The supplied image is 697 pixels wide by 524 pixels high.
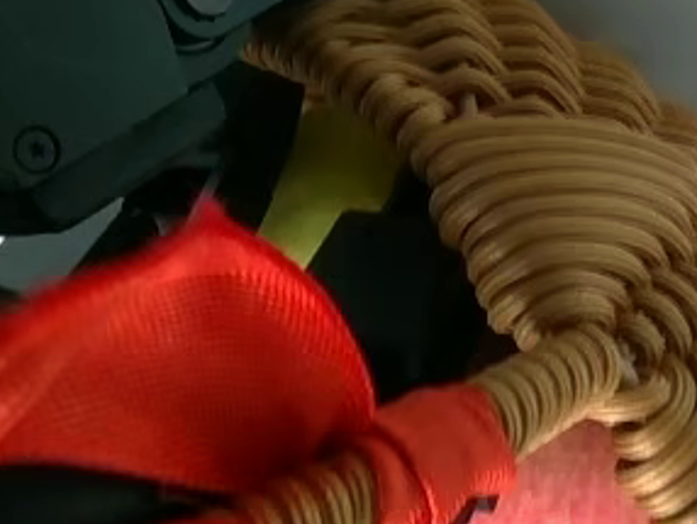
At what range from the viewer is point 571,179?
11.3 cm

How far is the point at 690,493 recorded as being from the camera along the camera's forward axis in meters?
0.113

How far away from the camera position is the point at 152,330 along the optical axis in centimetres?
7.1

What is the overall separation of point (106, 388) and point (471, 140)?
5.8 cm

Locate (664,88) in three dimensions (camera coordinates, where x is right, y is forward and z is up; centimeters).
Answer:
(6.3, 18.5, 3.4)

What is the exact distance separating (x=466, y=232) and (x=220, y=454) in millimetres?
45

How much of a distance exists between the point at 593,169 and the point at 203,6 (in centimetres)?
5.1

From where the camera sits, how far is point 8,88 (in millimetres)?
85

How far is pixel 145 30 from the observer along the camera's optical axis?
0.092m

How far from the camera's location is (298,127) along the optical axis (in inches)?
4.84

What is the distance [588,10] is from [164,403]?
5.25 inches

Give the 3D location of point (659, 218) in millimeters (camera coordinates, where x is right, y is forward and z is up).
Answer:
(38, 116, 5)

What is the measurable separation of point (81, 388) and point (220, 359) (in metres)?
0.011

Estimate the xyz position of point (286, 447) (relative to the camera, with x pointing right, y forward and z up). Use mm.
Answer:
(-5, 79, -15)

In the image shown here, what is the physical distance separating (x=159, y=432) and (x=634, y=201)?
0.224 ft

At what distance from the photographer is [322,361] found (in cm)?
8.0

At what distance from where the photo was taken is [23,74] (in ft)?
0.280

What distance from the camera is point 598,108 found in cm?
13.5
